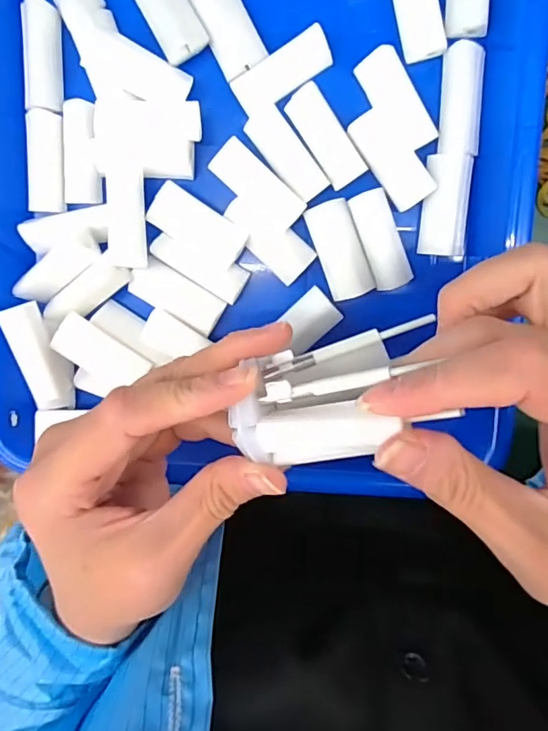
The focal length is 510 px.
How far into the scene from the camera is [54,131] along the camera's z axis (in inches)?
8.91

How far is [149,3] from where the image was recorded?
0.684 ft

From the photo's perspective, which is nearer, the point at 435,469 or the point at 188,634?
the point at 435,469

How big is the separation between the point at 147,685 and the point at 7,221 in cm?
20.0

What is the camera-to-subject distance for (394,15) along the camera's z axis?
0.211 meters

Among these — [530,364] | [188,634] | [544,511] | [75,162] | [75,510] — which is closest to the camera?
[530,364]

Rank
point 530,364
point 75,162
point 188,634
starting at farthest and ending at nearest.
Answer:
point 75,162 → point 188,634 → point 530,364

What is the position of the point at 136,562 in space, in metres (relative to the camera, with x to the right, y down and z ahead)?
(-0.044, 0.063, 0.171)

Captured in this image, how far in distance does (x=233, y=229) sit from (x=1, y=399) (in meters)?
0.140

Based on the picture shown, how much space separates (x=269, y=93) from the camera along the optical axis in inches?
8.46

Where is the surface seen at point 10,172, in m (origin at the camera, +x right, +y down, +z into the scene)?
(-0.123, -0.090, 0.227)

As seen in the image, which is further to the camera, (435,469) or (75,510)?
(75,510)

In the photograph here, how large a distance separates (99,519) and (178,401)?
0.052m

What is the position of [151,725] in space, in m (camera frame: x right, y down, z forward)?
(-0.040, 0.116, 0.178)

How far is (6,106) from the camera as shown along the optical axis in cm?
22.0

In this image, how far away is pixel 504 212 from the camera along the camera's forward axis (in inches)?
8.35

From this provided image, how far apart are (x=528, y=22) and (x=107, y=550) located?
256mm

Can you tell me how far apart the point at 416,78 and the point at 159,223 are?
13.5 centimetres

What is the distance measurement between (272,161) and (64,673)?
0.232 meters

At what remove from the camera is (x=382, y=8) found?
210 mm

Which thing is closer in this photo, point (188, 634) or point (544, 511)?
point (544, 511)

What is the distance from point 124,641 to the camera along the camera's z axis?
0.214m

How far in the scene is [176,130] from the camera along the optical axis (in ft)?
0.720
